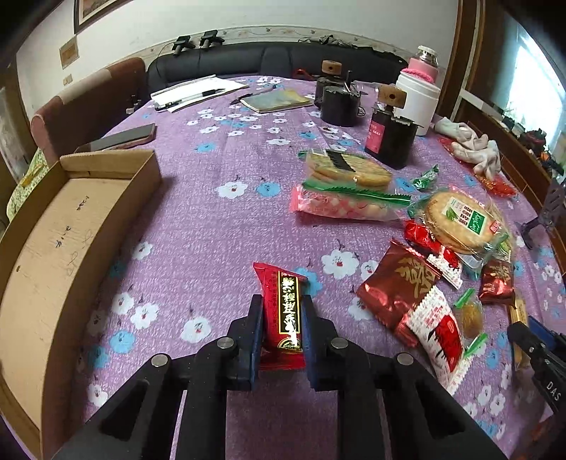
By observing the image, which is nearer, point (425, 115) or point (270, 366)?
point (270, 366)

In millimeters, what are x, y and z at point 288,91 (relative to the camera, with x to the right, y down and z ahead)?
(17, -300, 350)

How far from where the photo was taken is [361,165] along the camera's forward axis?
17.1 centimetres

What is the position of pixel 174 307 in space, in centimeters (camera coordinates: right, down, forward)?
(-6.7, 4.1, 12.3)

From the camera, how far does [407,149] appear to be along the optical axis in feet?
0.67

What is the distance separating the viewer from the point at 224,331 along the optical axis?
11.8 cm

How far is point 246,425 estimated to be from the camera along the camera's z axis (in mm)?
85

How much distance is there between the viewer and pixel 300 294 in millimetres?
118

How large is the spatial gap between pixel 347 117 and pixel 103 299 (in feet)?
1.18

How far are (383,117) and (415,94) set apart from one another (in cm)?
16.5

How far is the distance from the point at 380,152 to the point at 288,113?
0.559 feet

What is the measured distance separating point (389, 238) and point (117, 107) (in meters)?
1.62

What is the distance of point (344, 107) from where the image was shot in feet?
0.85

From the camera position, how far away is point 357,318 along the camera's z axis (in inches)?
4.91

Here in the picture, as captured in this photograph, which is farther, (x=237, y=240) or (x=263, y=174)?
(x=263, y=174)

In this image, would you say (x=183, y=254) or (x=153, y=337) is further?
(x=183, y=254)

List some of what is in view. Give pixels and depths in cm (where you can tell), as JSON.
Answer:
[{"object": "open cardboard box", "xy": [53, 255]}, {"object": "phone", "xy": [124, 136], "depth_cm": 25.0}]

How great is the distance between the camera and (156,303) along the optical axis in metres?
0.12
